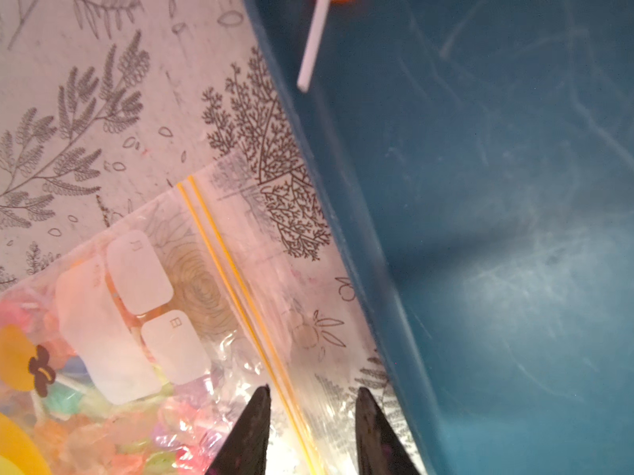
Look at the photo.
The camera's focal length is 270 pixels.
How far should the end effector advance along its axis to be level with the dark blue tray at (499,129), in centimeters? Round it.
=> Around 1 cm to go.
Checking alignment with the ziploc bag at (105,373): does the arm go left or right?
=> For the ziploc bag at (105,373), it's left.
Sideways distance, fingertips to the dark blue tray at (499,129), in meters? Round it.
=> From here, 0.05 m right.
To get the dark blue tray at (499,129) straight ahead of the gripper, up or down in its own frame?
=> Shift up.
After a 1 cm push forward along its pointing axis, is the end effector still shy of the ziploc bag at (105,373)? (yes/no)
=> Yes
